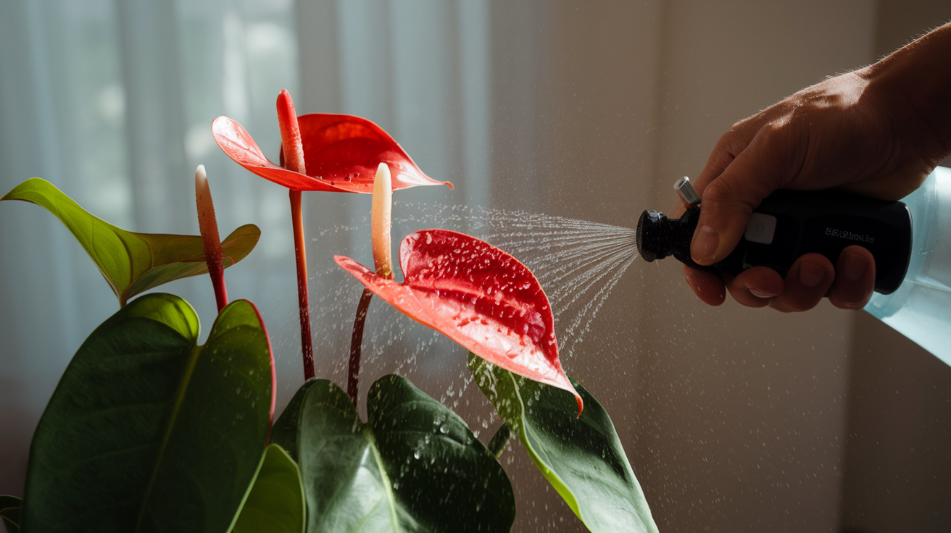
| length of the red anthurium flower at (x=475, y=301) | 5.2 inches |
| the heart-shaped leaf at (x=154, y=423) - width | 4.0 inches |
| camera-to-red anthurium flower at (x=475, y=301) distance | 11.9 inches |
